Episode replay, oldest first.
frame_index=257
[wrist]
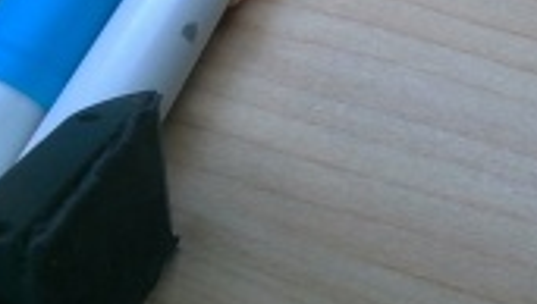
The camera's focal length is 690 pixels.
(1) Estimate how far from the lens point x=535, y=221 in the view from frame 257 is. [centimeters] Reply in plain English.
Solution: From the lens, point x=535, y=221 in the view from frame 257 is about 10.0 centimetres away.
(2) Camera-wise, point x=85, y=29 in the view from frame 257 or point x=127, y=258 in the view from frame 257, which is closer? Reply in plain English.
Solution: Of point x=85, y=29 in the view from frame 257 and point x=127, y=258 in the view from frame 257, the lower depth value goes to point x=127, y=258 in the view from frame 257.
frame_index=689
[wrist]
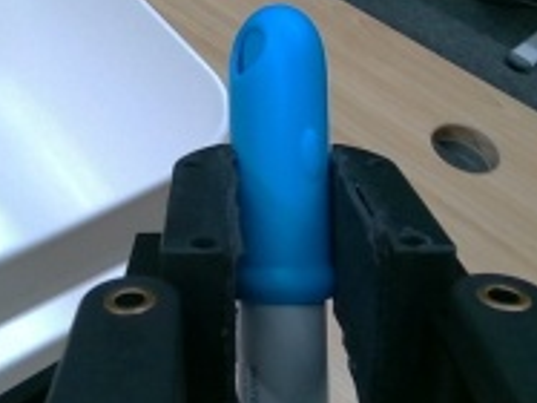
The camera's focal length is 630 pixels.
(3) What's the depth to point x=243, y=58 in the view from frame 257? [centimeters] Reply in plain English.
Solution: The photo places point x=243, y=58 in the view from frame 257 at a depth of 11.7 centimetres.
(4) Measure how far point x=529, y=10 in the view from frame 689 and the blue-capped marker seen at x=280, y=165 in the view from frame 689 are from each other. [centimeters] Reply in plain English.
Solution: Measured in 3D, the distance from point x=529, y=10 in the view from frame 689 to the blue-capped marker seen at x=280, y=165 in the view from frame 689 is 200.0 centimetres.
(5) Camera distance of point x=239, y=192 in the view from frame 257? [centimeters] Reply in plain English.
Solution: From the lens, point x=239, y=192 in the view from frame 257 is about 10.8 centimetres away.
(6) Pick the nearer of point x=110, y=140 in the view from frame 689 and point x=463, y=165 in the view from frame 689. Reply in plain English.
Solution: Of point x=110, y=140 in the view from frame 689 and point x=463, y=165 in the view from frame 689, the shallower in depth is point x=110, y=140 in the view from frame 689.
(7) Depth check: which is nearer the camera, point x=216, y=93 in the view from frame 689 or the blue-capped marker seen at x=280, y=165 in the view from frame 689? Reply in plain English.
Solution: Depth-wise, of point x=216, y=93 in the view from frame 689 and the blue-capped marker seen at x=280, y=165 in the view from frame 689, the nearer is the blue-capped marker seen at x=280, y=165 in the view from frame 689.
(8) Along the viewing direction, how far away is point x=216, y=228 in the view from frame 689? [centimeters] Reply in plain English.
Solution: Point x=216, y=228 in the view from frame 689 is at a depth of 7.6 centimetres.
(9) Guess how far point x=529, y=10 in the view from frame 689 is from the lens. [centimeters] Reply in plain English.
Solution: Judging by eye, point x=529, y=10 in the view from frame 689 is 185.4 centimetres from the camera.
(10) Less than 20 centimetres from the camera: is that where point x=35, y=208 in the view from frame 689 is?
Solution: no
